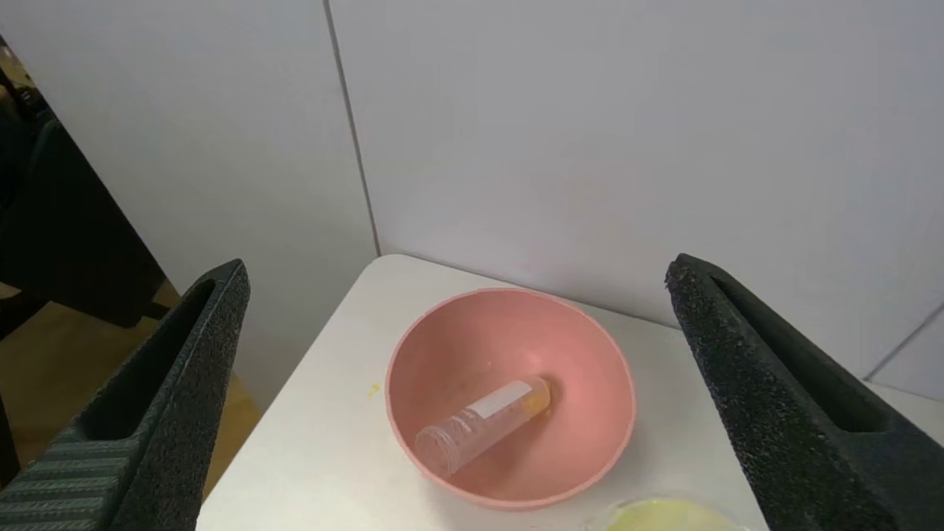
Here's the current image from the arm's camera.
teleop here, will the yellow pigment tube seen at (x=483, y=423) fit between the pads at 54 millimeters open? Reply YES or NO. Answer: YES
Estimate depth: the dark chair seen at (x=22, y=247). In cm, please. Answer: approximately 80.1 centimeters
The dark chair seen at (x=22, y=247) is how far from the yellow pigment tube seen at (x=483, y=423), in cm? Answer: approximately 81.1 centimeters
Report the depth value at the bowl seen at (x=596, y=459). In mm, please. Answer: approximately 299 millimeters
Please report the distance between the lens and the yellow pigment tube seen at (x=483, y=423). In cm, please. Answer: approximately 33.2 centimeters
